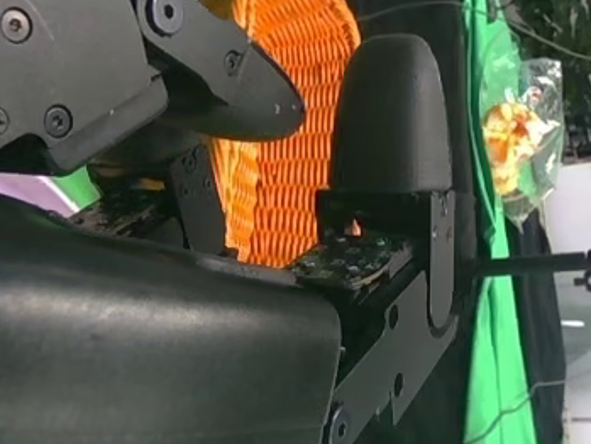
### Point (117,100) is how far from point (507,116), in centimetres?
104.9 cm

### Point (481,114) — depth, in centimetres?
107.8 cm

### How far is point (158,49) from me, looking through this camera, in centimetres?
11.9 cm

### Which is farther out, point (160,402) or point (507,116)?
point (507,116)

